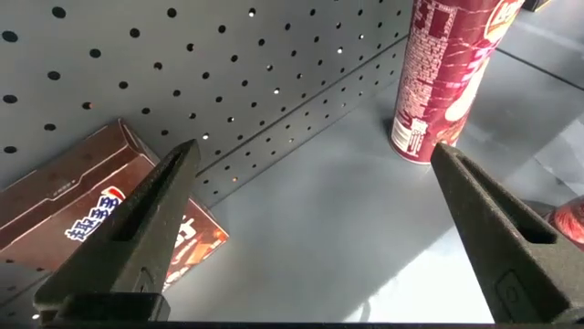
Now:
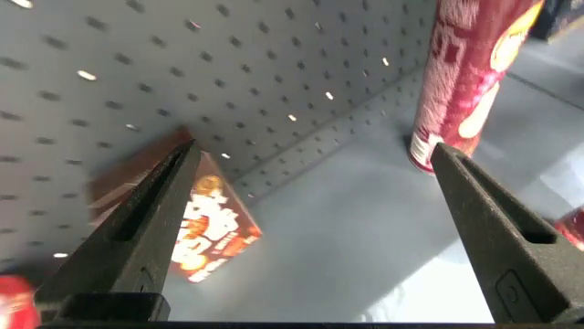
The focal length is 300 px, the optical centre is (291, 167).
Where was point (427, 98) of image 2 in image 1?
[409, 78]
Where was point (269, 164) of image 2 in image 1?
[233, 158]
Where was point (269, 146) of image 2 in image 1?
[232, 138]
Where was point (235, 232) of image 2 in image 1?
[196, 239]
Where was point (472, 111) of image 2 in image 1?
[461, 92]
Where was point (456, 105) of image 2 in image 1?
[443, 86]
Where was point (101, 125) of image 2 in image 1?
out of view
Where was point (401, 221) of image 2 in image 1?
[382, 217]
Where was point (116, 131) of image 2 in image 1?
[24, 131]
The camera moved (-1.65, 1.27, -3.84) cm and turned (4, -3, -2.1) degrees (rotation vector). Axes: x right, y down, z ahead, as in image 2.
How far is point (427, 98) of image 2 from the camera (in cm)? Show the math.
In image 1: (409, 78)
Lens distortion: small
With the camera's turn undone = (409, 78) rotated by (-4, 3, 2.1) degrees = (428, 103)
Shift in y = 103 - 98 = 5 px, too small to triangulate
Depth: about 27.4 cm
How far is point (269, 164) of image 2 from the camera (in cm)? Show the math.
In image 1: (233, 158)
Lens distortion: small
With the camera's turn undone = (233, 158) rotated by (-4, 3, 2.1) degrees = (249, 177)
Shift in x = 249 - 269 = -20 px
Pixels from centre = 249 - 291 = -42 px
Depth = (focal length * move right - pixels from centre * move ahead) / shift = (300 * (-1.65) - (-42) * (-3.84)) / (-20) = (-495 - 161.28) / (-20) = -656.28 / (-20) = 32.8 cm
